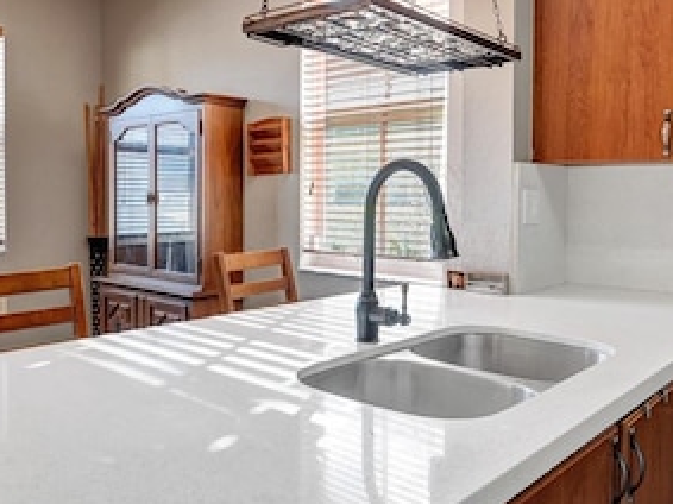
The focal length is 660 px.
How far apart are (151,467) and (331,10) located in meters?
0.82

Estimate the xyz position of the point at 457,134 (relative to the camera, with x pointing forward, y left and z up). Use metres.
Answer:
(2.52, -0.45, 0.45)

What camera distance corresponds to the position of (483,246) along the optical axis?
7.75ft

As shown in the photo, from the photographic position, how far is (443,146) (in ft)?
8.79

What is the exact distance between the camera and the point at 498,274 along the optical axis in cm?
234

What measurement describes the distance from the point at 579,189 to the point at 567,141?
0.36 m

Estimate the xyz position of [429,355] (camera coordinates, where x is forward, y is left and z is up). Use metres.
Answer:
(1.68, -0.22, -0.25)

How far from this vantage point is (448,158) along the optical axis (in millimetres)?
2587

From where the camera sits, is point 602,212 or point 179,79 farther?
point 179,79

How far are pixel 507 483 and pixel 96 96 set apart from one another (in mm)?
4120

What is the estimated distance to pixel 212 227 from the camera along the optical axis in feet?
10.6

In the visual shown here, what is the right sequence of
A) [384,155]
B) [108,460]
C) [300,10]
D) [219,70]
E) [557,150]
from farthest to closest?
1. [219,70]
2. [384,155]
3. [557,150]
4. [300,10]
5. [108,460]

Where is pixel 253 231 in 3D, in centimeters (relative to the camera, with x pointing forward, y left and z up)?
(337, 44, 11)

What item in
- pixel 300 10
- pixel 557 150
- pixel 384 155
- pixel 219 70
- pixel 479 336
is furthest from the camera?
pixel 219 70

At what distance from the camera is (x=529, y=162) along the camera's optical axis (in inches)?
91.6

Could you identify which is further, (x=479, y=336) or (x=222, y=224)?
(x=222, y=224)

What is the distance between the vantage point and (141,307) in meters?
3.46

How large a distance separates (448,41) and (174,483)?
110 cm

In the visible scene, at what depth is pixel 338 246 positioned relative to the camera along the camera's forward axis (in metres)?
3.07

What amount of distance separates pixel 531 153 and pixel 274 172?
1.32 meters

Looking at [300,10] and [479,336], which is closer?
[300,10]

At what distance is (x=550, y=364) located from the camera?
1.71 m

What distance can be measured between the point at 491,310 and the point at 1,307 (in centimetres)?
305
